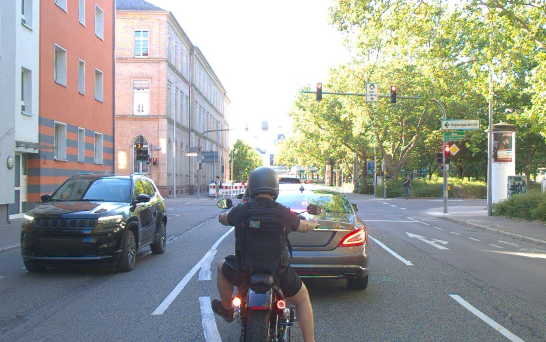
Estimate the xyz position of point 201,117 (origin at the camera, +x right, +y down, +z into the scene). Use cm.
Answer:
(-759, -549, 6741)

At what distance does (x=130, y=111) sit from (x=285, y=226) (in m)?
45.4

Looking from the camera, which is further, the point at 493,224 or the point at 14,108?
the point at 493,224

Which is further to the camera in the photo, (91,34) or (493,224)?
(91,34)

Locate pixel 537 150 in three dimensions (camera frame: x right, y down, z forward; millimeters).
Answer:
(24094, -1747, 56386)

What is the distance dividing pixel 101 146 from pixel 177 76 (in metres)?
24.9

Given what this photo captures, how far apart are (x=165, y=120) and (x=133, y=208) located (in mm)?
37862

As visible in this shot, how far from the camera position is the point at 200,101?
66.6 metres

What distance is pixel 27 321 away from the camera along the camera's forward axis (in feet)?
23.4

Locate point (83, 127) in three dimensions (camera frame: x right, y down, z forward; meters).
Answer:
(-7.98, -1.74, 26.74)

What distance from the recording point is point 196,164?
209ft

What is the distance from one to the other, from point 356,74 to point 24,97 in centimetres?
3487

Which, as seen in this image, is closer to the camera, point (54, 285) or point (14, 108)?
point (54, 285)

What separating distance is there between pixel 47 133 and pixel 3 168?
12.4 feet

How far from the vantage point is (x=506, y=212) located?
81.5 feet

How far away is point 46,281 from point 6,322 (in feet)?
9.88

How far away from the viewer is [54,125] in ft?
76.9

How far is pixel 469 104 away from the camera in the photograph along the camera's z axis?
49715mm

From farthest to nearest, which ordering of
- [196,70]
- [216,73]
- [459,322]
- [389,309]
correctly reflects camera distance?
[216,73], [196,70], [389,309], [459,322]

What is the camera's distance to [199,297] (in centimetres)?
834

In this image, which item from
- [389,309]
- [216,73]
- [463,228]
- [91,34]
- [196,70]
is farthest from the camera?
[216,73]

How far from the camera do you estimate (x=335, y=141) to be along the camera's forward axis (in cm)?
7237

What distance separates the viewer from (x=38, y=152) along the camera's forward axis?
72.2 feet
